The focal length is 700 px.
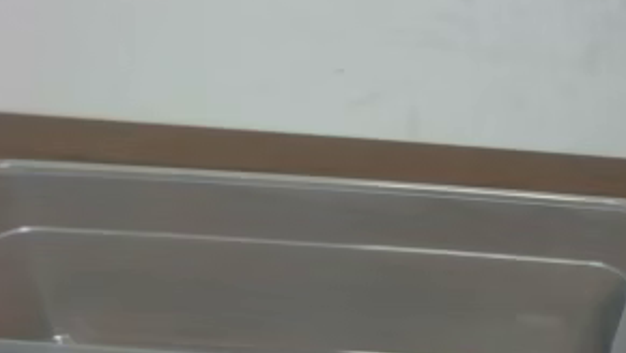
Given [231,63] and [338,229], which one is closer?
[338,229]

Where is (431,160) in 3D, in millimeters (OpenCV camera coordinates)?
(101, -14, 589)

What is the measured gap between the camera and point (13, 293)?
0.368m

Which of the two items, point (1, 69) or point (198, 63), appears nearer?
point (198, 63)

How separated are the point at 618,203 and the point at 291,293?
166 millimetres

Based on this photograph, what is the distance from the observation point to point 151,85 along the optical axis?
0.660m

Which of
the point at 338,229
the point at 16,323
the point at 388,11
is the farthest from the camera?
the point at 388,11

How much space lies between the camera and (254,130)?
0.655 meters

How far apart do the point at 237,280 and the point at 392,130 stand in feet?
0.980

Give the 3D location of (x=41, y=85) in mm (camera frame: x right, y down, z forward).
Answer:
(-233, -78, 687)

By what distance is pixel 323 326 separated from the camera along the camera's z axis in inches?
14.20

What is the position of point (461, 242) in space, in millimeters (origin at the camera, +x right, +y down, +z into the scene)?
(70, 31, 325)

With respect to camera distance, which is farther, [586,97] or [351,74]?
[351,74]

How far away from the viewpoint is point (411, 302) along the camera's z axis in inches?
13.54

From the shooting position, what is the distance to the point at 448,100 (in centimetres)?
59.8

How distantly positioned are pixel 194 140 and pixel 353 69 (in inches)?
5.94

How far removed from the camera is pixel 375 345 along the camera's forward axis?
0.360 metres

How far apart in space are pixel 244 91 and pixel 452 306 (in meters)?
0.354

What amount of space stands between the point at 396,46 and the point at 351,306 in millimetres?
298

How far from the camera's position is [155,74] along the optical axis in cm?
65.5

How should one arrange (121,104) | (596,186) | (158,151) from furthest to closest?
(121,104) → (158,151) → (596,186)

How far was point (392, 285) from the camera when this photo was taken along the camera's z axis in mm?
342

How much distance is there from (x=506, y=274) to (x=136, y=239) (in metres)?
0.181
